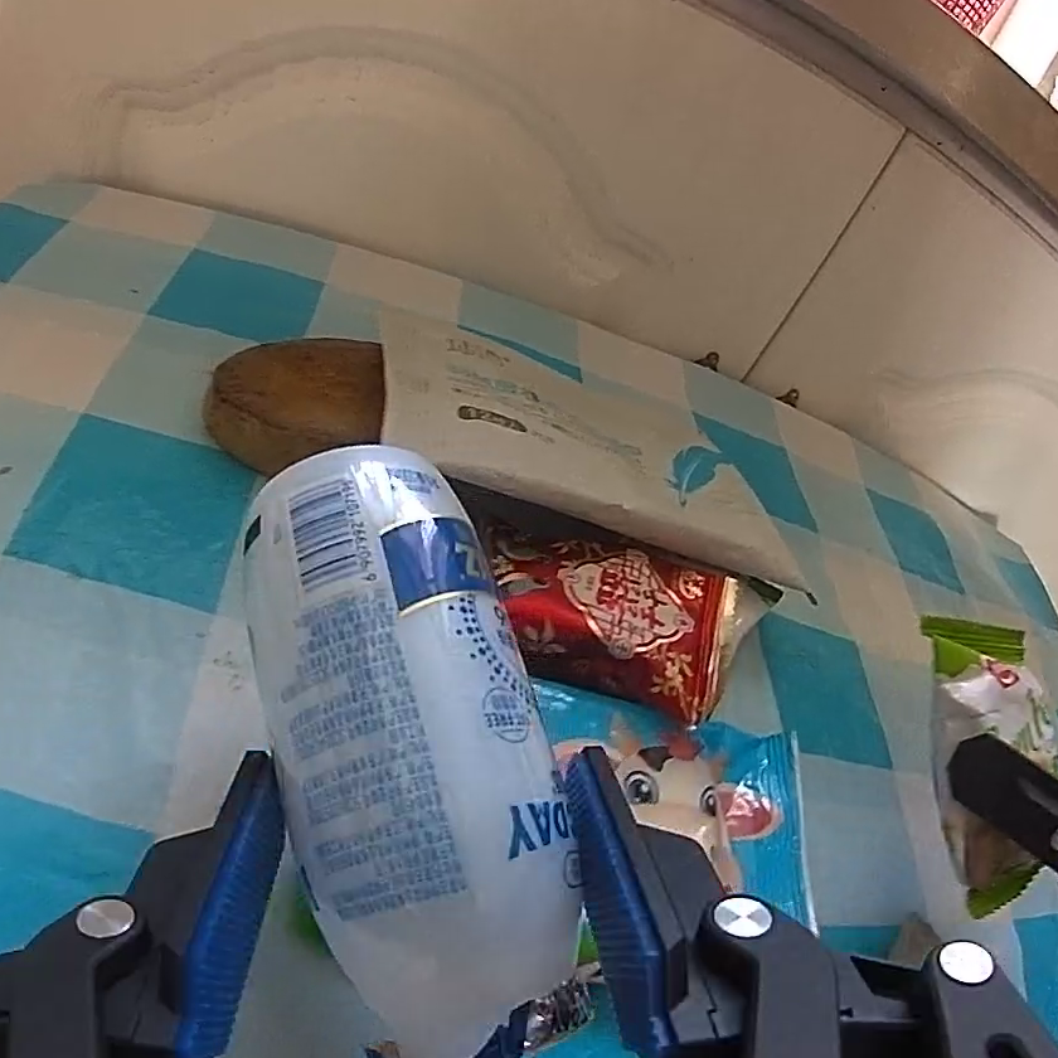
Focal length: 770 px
Input: Could you estimate how far the white bottle is from the camera in mm?
Output: 94
Input: The white bottle less wide than 16 mm? (yes/no)
Output: no
